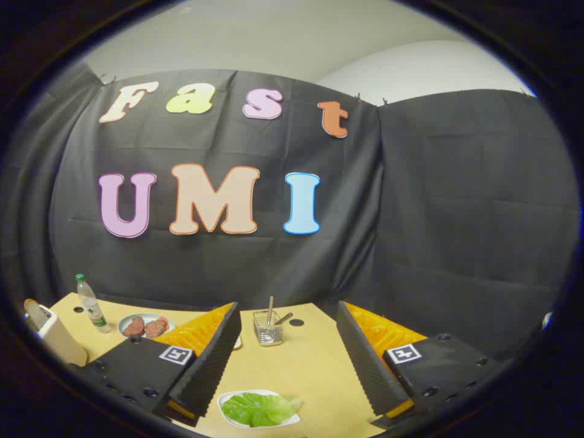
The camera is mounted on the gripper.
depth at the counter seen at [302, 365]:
0.387 metres.
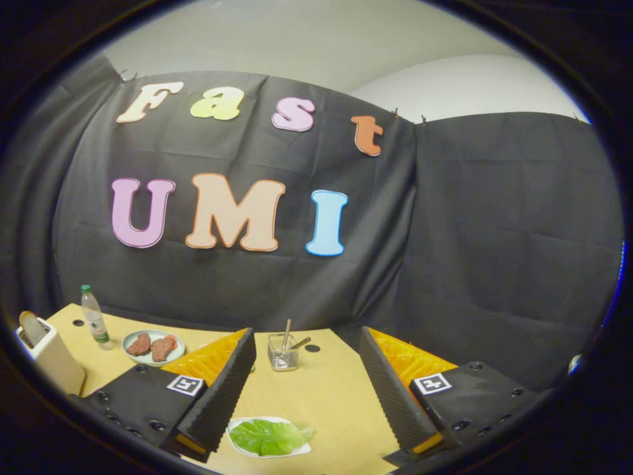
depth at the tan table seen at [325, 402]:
0.370 metres.
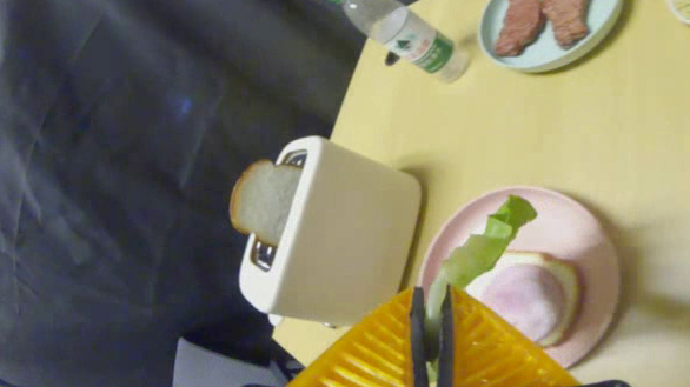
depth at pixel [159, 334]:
0.895 metres.
